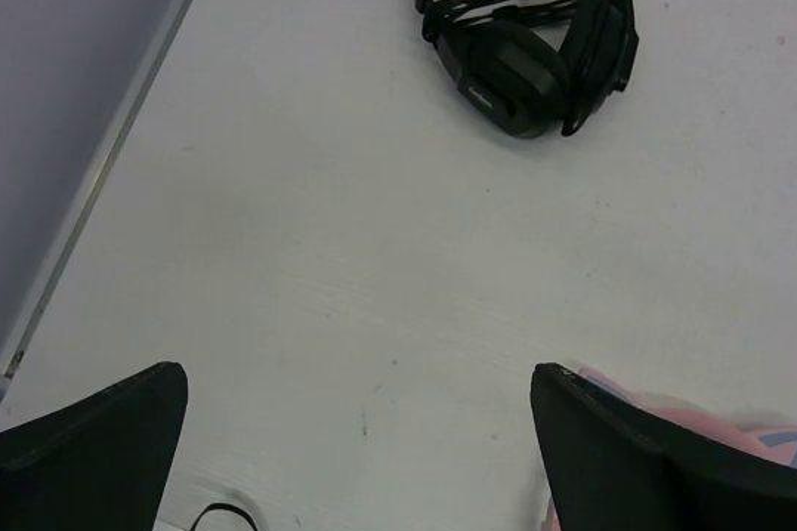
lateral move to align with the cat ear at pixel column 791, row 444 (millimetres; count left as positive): -296
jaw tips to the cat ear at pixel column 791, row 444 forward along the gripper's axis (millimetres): 100
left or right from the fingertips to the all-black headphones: right
